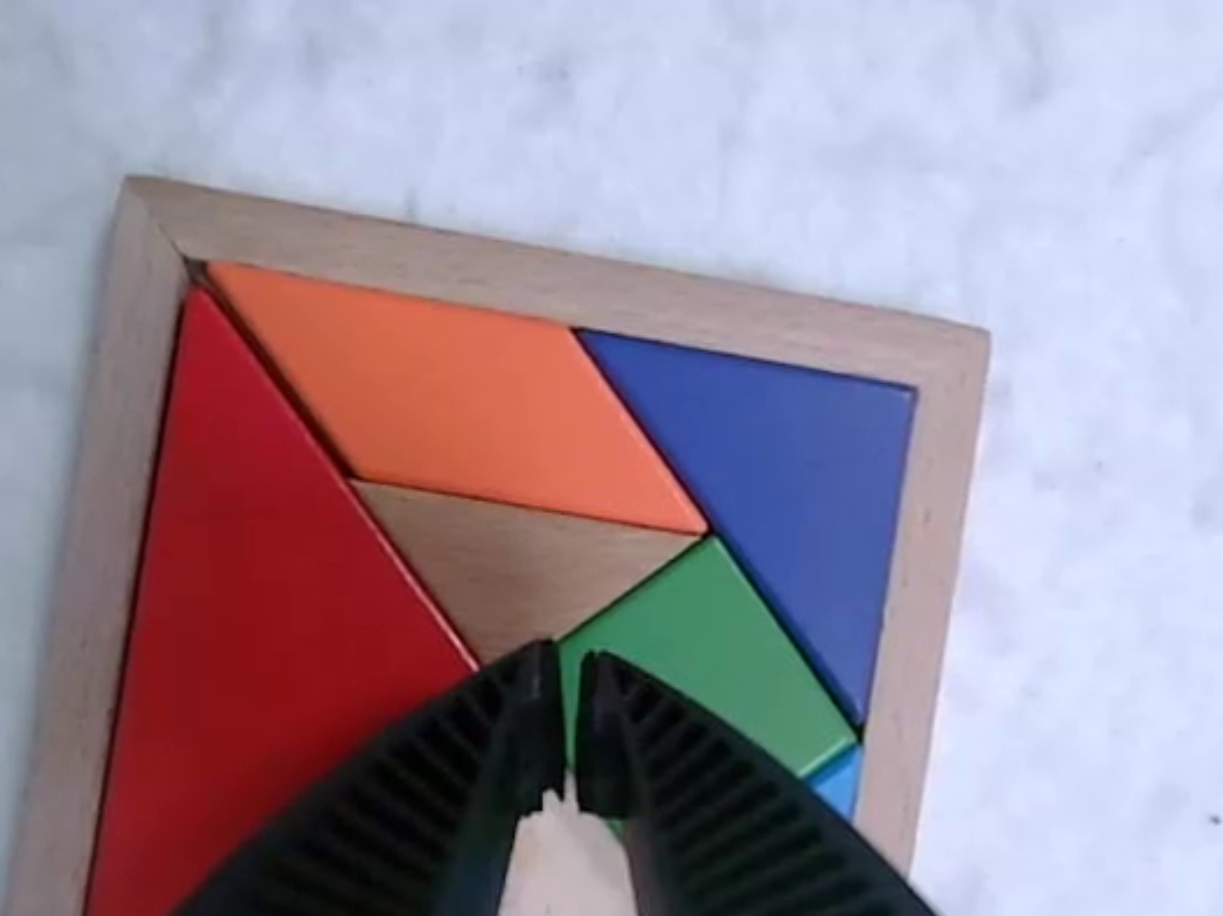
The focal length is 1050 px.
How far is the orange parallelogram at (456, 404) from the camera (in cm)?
14.1
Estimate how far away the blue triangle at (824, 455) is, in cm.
14.3
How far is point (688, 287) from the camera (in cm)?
14.4
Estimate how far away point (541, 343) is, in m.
0.143
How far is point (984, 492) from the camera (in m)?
0.151
